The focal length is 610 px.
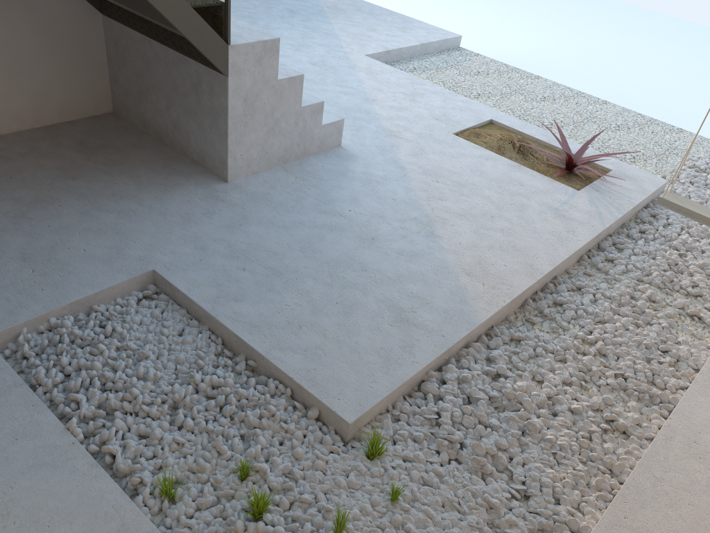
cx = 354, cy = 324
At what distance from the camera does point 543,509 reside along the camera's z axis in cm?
213

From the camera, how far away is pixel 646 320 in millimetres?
3108

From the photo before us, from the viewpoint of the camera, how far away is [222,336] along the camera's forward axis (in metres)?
2.55

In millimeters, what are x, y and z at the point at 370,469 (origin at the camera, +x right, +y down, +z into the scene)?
(55, 507, 2141)

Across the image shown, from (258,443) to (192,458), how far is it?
0.75 feet

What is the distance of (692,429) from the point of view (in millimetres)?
2495

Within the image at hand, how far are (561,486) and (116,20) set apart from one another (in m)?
3.37

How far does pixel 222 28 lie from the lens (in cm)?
292

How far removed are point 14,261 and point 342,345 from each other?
1465 mm

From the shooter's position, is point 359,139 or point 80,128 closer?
point 80,128

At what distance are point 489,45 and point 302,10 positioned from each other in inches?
157

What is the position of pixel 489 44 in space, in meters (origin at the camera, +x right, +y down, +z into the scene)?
(2.09, -4.33, 9.47)

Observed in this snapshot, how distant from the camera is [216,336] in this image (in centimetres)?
258

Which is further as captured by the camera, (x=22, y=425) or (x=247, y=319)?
(x=247, y=319)

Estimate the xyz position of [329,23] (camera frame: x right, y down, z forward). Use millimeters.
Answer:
(-259, -3068, 6256)

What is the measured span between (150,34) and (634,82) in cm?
784

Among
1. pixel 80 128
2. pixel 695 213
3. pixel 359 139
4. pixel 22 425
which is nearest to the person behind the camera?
pixel 22 425

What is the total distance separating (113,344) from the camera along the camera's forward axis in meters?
2.39

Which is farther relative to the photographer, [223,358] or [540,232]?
[540,232]

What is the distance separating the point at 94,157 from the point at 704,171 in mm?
4441

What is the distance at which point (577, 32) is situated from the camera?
35.7 ft

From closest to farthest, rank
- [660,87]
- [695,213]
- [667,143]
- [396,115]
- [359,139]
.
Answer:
[695,213], [359,139], [396,115], [667,143], [660,87]

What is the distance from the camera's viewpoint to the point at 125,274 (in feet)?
8.76
